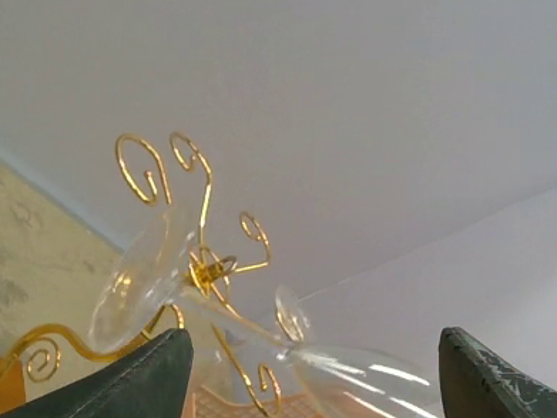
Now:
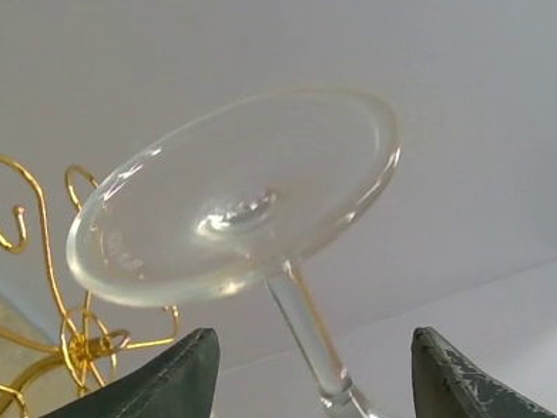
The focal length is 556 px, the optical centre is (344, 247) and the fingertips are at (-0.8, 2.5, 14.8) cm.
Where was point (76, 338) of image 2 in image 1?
[198, 266]
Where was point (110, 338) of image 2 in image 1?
[223, 263]
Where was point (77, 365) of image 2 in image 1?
[203, 286]
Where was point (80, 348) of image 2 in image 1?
[202, 273]
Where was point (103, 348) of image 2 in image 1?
[219, 271]
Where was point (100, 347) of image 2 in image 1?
[216, 271]
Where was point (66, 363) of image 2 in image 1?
[195, 284]
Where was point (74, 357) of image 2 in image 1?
[200, 279]
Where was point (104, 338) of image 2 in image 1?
[218, 264]
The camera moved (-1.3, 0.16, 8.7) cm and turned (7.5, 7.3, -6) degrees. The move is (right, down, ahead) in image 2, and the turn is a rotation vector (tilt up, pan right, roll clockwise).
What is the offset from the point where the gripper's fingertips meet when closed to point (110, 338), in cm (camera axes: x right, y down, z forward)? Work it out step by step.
Same point in image 1: (223, 263)
Lens distortion: small
With the camera's turn undone = (223, 263) rotated by (-7.5, -7.3, 6) degrees = (139, 321)
Parallax in x = 139 - 110 = 29 px
Pixels from centre = 139 - 344 = -205 px
Depth = (focal length * move right - pixels from centre * move ahead) / parallax = (556 * (-1.3) - (-205) * 8.7) / 29 = (-722.8 - (-1783.5)) / 29 = 1060.7 / 29 = 36.6 cm
Right of the camera ~ -15.6 cm
Down from the camera ~ 6.0 cm
Offset = (right, down, depth) - fingertips = (-15.6, 6.0, 36.6) - (-0.8, 2.5, 14.8) = (-14.8, 3.5, 21.8) cm
Would the fingertips close on that exact spot? no
